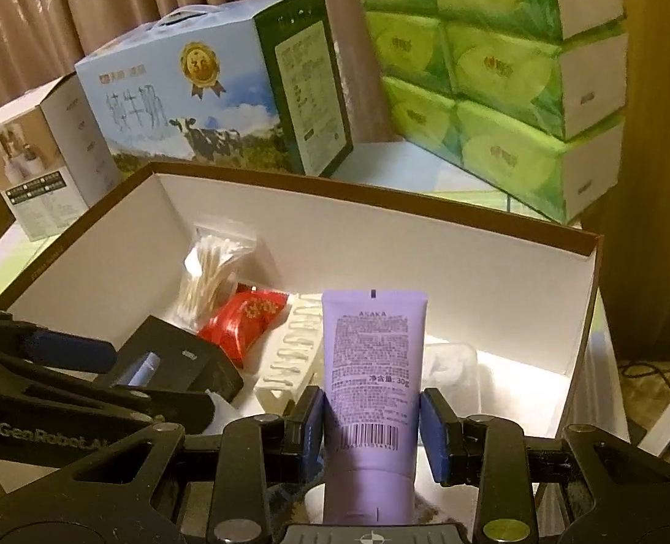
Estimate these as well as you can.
Q1. Depth reading at the purple tube seen at x=373, y=367? I need it in cm. Leave out the unit.
A1. 14.5

Q2. How distant is the purple tube seen at x=373, y=367 from pixel x=197, y=248? I need it in cm. Leave out the unit.
A2. 25.5

Q3. Can you tell how far pixel x=651, y=385 is from the camera? I need it in cm. Leave out the unit.
A3. 51.5

